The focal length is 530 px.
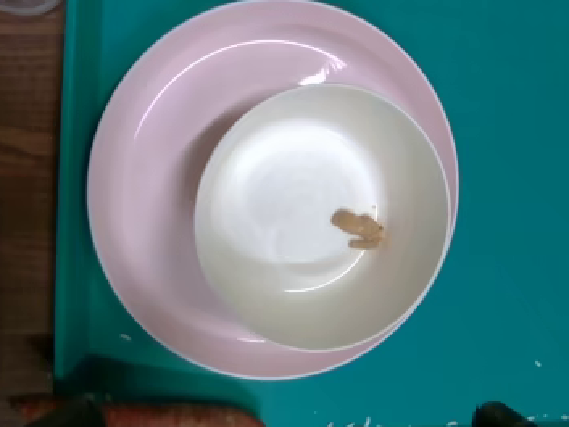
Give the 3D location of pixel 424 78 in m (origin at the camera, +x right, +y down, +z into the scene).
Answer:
(0.071, -0.068, 0.266)

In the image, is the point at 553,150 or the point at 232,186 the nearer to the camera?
the point at 232,186

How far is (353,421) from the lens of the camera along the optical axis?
30.3 centimetres

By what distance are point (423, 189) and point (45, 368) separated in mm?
209

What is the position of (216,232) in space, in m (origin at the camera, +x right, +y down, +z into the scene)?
(-0.034, 0.010, 0.266)

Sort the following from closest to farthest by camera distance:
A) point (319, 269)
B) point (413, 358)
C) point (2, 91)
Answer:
point (2, 91)
point (319, 269)
point (413, 358)

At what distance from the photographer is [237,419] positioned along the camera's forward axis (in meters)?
0.263

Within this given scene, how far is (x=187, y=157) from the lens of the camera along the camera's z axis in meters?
0.260

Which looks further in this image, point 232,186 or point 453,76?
point 453,76

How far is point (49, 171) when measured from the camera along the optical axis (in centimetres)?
25.3

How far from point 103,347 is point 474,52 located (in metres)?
0.257

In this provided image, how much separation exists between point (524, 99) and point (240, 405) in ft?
0.790

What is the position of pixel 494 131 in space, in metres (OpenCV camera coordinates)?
(0.122, -0.048, 0.306)

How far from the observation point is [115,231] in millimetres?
245

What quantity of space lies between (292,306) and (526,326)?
0.161m

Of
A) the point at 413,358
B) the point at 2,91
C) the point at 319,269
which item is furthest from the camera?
the point at 413,358

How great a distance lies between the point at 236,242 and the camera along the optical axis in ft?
0.888

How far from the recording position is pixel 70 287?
246 millimetres

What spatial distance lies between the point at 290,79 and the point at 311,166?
4.5cm

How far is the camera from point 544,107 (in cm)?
31.3

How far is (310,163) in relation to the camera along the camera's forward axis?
273 millimetres

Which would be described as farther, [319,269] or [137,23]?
[319,269]

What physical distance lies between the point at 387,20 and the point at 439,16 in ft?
0.102
